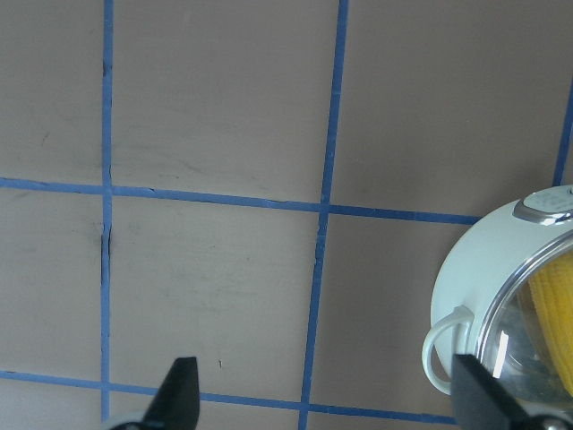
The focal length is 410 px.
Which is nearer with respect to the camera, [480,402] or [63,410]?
[480,402]

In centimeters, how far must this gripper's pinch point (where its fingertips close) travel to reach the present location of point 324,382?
35.3

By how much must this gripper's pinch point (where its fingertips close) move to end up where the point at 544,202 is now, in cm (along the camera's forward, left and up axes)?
(19.4, -20.6, 6.8)

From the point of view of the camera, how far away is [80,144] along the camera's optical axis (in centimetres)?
45.0

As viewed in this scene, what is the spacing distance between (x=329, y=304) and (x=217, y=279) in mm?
130

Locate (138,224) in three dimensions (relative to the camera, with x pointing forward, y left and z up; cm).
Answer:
(46.2, 16.9, -1.1)

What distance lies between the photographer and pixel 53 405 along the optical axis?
505 mm

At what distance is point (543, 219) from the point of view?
34.2 centimetres

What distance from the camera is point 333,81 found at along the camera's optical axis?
16.80 inches

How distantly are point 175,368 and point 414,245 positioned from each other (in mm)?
361

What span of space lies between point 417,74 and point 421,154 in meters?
0.08

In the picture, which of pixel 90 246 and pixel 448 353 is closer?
pixel 448 353

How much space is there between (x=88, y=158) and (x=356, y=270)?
31.9 cm

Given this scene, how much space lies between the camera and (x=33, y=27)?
0.43 metres

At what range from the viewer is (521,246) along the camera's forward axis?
338 mm

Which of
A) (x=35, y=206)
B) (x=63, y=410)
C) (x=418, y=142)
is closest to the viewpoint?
(x=418, y=142)

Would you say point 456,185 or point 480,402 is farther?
point 456,185

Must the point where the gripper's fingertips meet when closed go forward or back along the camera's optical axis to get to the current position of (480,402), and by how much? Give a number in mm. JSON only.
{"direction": "back", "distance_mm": 38}

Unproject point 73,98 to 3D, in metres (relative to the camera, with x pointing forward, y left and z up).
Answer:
(0.441, 0.231, 0.124)

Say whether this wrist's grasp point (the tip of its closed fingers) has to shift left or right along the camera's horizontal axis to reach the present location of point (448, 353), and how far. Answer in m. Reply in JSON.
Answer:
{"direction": "right", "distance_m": 0.138}

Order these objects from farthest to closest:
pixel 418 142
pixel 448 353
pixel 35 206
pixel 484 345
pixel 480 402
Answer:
pixel 35 206
pixel 418 142
pixel 448 353
pixel 484 345
pixel 480 402

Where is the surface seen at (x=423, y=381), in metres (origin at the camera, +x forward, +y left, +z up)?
(0.478, -0.153, -0.193)

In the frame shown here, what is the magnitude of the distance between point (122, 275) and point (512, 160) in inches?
17.48

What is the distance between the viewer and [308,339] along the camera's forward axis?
476mm

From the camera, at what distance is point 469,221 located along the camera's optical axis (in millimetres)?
445

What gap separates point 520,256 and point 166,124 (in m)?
0.36

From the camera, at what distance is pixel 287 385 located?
0.49 m
